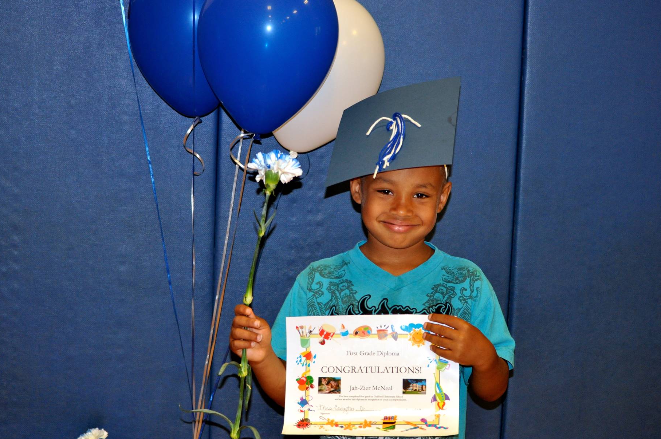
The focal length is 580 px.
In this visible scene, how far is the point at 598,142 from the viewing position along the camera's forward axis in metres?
1.74

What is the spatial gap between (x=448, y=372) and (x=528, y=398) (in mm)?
664

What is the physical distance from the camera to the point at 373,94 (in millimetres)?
1472

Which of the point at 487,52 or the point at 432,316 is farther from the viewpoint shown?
the point at 487,52

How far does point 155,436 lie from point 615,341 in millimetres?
1421

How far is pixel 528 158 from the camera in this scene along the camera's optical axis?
1705 mm

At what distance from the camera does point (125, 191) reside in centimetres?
160

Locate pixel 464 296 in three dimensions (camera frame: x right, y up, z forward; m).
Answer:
(0.31, -0.18, 1.34)

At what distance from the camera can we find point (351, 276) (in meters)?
1.38

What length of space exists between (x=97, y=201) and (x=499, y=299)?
3.92 feet

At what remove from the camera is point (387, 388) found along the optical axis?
1251 mm

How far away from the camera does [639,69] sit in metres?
1.74

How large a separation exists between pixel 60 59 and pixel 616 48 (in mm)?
1584

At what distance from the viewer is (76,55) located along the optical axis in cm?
155

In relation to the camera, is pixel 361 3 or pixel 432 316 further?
pixel 361 3

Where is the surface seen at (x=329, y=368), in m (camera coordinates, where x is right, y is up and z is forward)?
(0.00, -0.32, 1.25)

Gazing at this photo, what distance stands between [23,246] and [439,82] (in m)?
1.19

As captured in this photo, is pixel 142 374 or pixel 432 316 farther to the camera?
pixel 142 374

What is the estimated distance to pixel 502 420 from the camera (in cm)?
179

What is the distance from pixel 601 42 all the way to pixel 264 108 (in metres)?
1.09

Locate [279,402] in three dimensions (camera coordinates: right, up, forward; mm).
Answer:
(-120, -426, 1346)
